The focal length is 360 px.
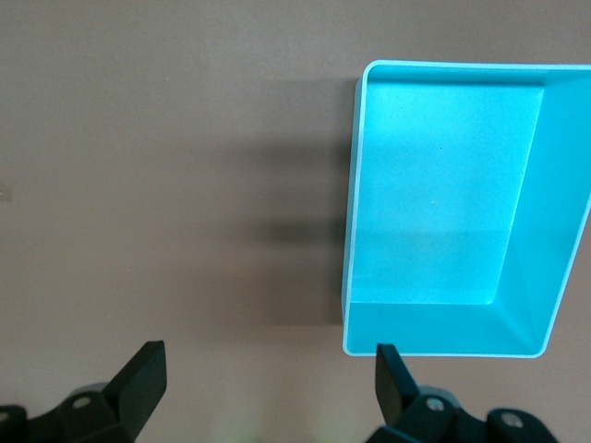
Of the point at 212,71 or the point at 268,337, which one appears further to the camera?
the point at 268,337

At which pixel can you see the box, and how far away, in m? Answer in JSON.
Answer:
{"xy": [443, 212], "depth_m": 0.465}

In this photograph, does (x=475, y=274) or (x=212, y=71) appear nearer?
(x=212, y=71)

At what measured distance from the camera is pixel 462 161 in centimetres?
44.2

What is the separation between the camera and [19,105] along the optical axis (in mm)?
417

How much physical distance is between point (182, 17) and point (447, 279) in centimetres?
46.6

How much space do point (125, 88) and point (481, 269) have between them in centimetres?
51.4

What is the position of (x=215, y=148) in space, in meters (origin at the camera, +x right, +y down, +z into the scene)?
(-0.100, -0.091, 0.435)

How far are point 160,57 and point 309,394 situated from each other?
519mm

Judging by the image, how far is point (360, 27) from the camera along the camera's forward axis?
392 millimetres

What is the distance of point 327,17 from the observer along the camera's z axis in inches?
15.29

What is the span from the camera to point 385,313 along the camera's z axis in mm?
491

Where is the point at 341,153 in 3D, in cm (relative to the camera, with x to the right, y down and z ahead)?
(5.3, -8.5, 43.8)

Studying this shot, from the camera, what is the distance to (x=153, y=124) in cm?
42.5

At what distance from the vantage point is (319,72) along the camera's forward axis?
40.7 cm

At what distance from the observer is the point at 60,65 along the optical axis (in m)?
0.403

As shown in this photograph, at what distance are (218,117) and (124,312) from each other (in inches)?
12.29

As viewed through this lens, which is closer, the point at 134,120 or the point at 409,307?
the point at 134,120
